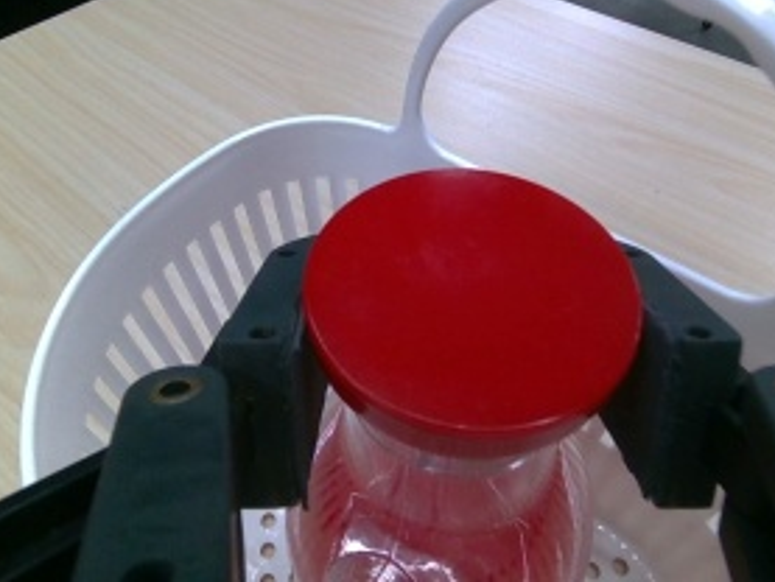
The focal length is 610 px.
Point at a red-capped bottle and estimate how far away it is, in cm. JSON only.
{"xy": [474, 309], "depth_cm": 7.0}
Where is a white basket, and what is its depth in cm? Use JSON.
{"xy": [152, 292], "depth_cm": 14.9}
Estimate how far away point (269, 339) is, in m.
0.07
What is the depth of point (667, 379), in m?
0.07
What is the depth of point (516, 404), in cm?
6.2
